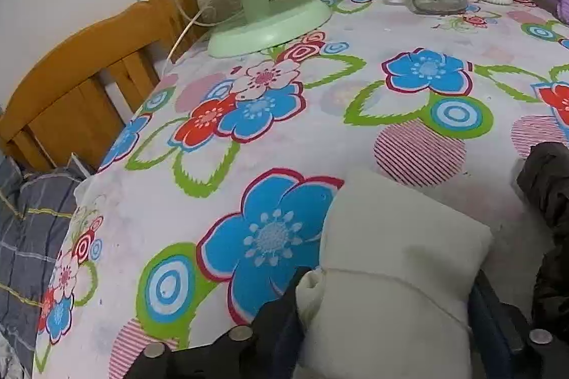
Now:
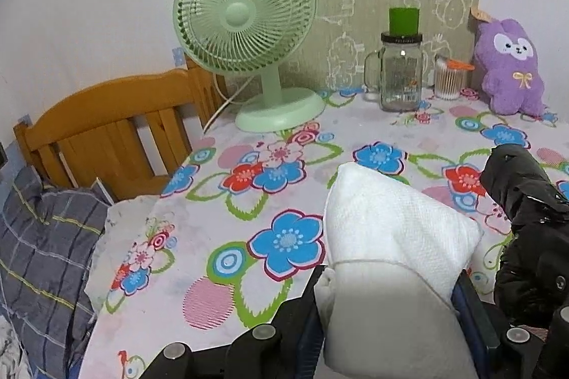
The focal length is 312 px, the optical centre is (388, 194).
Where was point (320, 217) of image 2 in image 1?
[331, 182]
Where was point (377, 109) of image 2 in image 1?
[407, 12]
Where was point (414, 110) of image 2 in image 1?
[461, 12]
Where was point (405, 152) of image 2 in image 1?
[467, 62]
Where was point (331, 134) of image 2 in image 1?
[344, 44]
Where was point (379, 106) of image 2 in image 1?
[409, 8]
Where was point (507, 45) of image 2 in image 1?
out of view
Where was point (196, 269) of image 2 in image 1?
[123, 303]
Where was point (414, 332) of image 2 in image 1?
moved
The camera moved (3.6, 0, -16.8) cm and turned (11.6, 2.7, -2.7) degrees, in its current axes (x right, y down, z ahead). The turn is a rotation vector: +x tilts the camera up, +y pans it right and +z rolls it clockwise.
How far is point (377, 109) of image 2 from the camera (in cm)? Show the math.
Same point in image 1: (407, 12)
Lens distortion: too large to triangulate
Estimated depth ~ 55.5 cm
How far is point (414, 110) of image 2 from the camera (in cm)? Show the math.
Same point in image 1: (461, 12)
Lens distortion: too large to triangulate
Estimated depth ~ 55.1 cm
